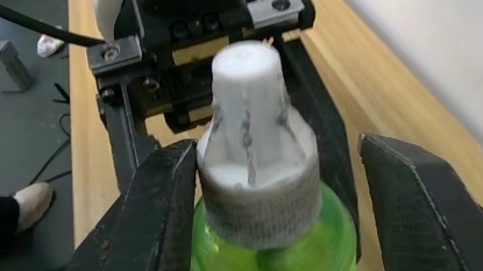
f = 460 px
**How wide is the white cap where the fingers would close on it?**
About 0.9 inches.

